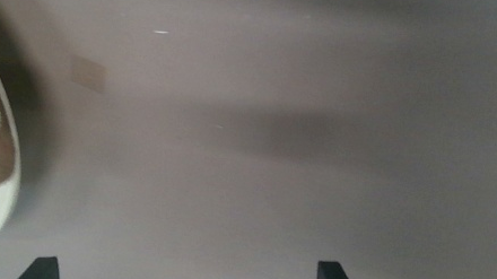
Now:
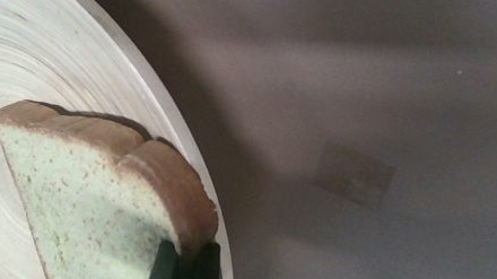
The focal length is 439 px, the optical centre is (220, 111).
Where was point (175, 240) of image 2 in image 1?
out of view
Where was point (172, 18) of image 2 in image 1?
out of view
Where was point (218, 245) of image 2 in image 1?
out of view
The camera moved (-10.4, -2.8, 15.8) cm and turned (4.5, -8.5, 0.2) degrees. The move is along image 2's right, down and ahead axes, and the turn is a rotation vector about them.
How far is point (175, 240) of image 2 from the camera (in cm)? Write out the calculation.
Match in image 1: out of view, so can't triangulate
Estimated depth ≈ 14.6 cm
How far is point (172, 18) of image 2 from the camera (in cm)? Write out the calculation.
Match in image 1: out of view, so can't triangulate
Estimated depth ≈ 19.2 cm
